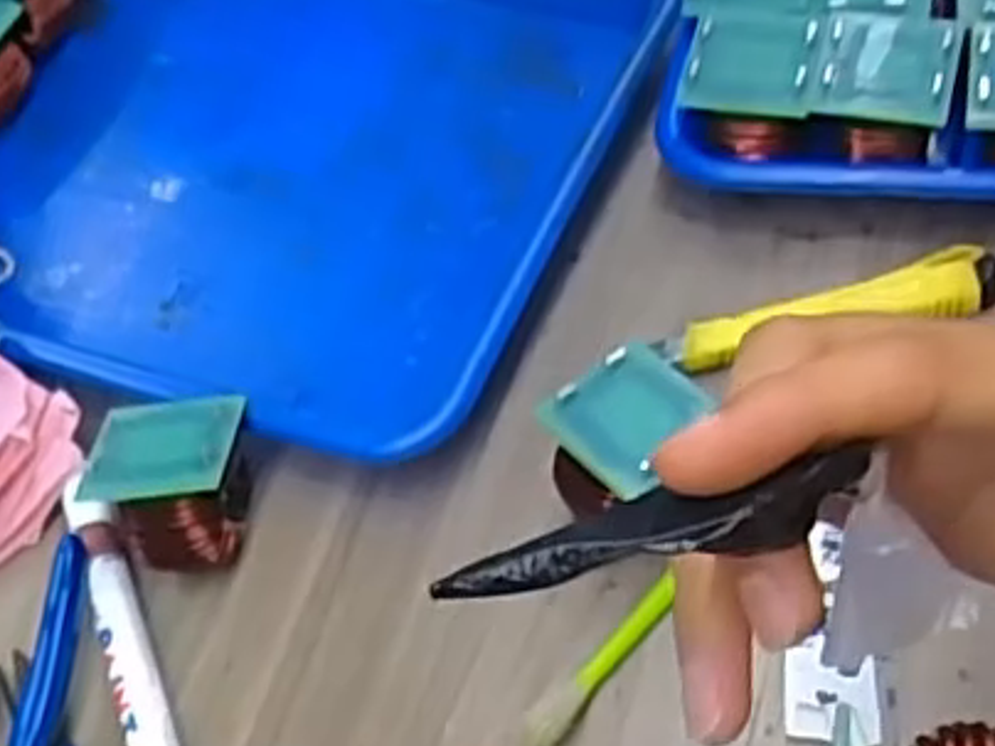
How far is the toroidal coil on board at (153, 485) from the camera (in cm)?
44.5
